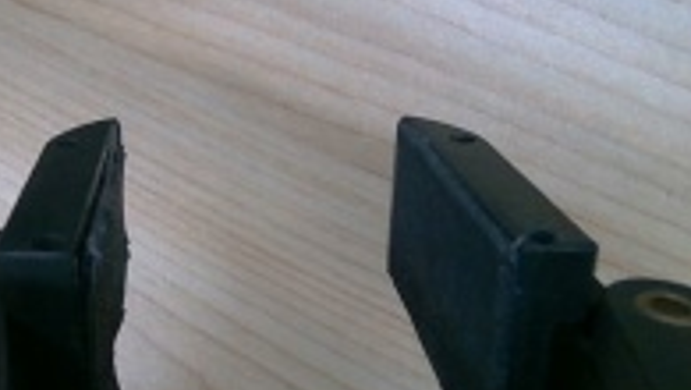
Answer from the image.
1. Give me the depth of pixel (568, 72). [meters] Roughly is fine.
0.16 meters.
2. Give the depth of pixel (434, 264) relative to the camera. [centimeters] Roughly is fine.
9 centimeters.
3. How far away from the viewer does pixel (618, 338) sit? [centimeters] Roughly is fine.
7 centimeters.
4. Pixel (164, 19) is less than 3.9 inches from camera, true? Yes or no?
No.
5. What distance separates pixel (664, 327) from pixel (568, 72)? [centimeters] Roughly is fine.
9 centimeters.
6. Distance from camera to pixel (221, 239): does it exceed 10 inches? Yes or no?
No.
